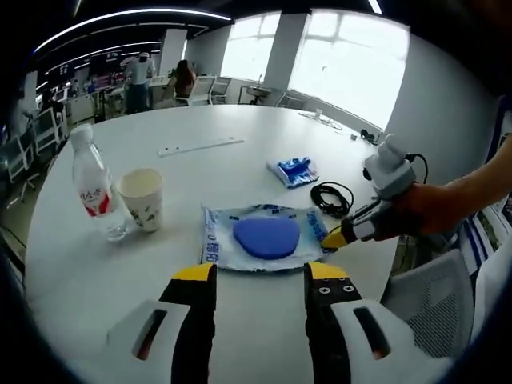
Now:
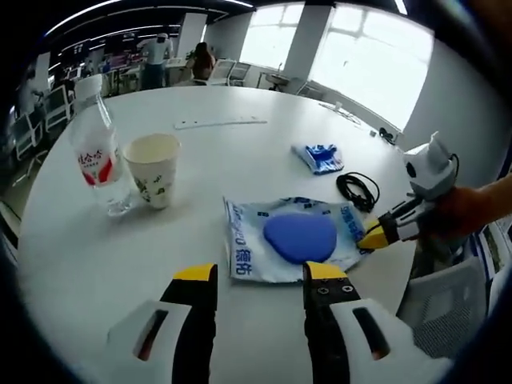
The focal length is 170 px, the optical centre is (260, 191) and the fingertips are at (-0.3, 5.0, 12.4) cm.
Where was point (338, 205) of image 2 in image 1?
[304, 210]
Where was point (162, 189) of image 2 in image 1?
[152, 215]
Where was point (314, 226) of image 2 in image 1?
[279, 227]
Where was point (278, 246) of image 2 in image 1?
[244, 244]
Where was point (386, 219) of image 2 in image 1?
[346, 221]
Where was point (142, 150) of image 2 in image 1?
[133, 184]
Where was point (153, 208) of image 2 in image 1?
[145, 231]
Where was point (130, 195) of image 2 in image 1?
[126, 222]
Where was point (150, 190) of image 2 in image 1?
[142, 217]
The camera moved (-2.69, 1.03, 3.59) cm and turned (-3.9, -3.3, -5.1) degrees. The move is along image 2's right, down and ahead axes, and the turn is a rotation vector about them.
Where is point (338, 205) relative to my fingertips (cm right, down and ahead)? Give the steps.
Match in image 1: (304, 210)
Lens distortion: too large to triangulate
Depth ≈ 25.4 cm
Right of the camera ≈ 12.5 cm
Down from the camera ≈ 2.3 cm
From the fingertips = (right, down, depth) − fingertips = (12.5, 2.3, 25.4) − (-0.3, 5.0, 12.4) = (12.8, -2.7, 13.0) cm
Would closing now pinch that exact spot? no
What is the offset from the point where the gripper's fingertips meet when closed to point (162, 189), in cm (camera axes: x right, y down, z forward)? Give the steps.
Match in image 1: (152, 215)
Lens distortion: too large to triangulate
Depth ≈ 17.5 cm
Right of the camera ≈ -11.6 cm
Down from the camera ≈ -0.2 cm
From the fingertips = (right, down, depth) − fingertips = (-11.6, -0.2, 17.5) − (-0.3, 5.0, 12.4) = (-11.3, -5.2, 5.1) cm
Would closing now pinch that exact spot? no
